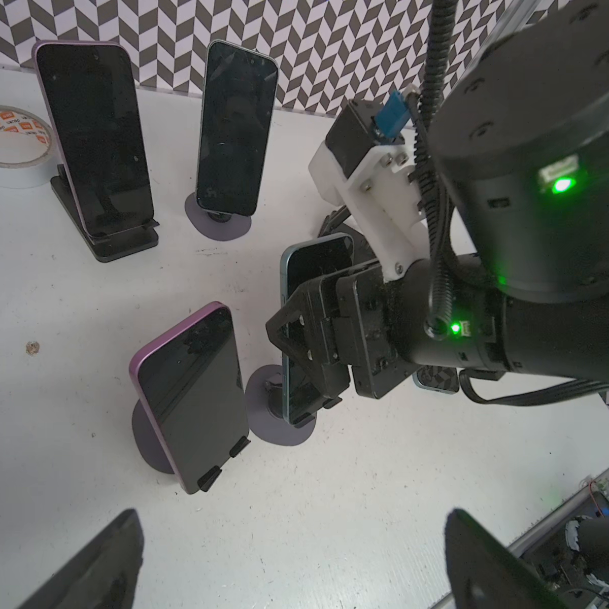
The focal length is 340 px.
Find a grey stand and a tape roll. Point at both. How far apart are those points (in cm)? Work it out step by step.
Grey stand: at (264, 387), depth ≈ 36.7 cm
Tape roll: at (3, 140), depth ≈ 38.5 cm
Gap across the image ≈ 39.4 cm
Depth gap = 38.5 − 36.7 = 1.8 cm
Straight-line distance = √(gap across the image² + depth gap²) = √(39.4² + 1.8²) = 39.4 cm
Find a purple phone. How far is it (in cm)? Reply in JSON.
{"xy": [186, 377], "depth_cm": 21.9}
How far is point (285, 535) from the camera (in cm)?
31.4
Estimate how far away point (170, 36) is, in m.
0.50
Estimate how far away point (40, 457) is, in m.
0.27
